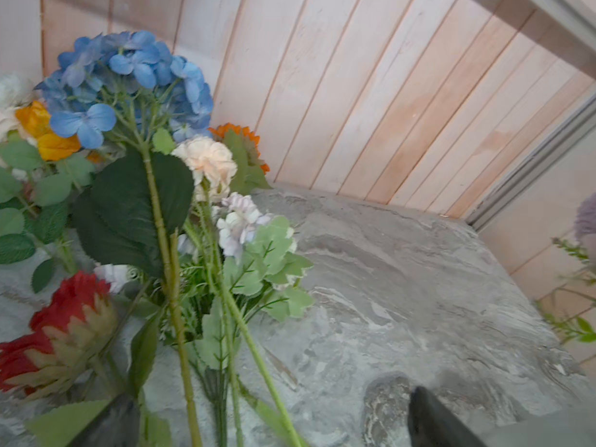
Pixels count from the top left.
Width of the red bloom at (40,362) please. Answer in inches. About 2.0 inches
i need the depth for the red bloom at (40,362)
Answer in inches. About 8.1 inches
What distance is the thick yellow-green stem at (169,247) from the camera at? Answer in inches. About 12.1 inches
